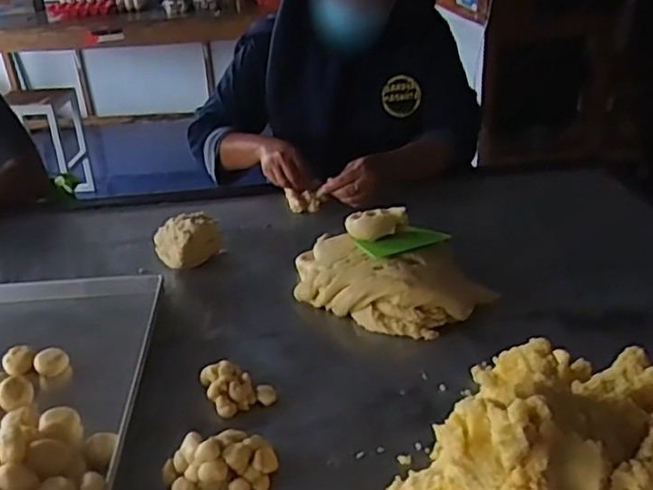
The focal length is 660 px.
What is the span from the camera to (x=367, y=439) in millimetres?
693

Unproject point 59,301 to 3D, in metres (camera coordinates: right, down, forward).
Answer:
(-0.383, 0.080, 0.919)

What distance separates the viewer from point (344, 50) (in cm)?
128.4

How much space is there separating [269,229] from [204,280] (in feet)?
0.62

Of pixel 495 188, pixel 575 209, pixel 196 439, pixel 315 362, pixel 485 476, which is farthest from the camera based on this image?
pixel 495 188

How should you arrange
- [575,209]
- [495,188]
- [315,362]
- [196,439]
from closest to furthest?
[196,439], [315,362], [575,209], [495,188]

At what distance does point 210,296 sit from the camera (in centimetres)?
94.3

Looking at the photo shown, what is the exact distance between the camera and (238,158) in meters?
1.29

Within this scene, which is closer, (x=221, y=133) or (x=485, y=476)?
(x=485, y=476)

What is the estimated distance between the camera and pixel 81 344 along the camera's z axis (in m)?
0.85

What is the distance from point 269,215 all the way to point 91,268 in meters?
0.32

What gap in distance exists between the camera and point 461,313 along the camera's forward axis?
33.90 inches

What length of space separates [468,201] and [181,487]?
0.89 m

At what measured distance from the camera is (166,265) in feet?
3.30

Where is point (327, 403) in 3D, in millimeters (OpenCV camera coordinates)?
(1, 177, 737)

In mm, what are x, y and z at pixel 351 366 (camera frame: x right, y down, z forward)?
(29, 146, 790)

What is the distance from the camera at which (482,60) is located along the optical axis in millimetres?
2240

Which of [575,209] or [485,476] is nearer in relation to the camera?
[485,476]

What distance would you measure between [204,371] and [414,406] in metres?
0.25

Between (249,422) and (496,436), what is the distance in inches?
13.24

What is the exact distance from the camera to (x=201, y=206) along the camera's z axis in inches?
47.94

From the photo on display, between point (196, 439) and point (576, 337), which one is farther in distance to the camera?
point (576, 337)

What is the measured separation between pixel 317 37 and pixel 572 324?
2.450 ft
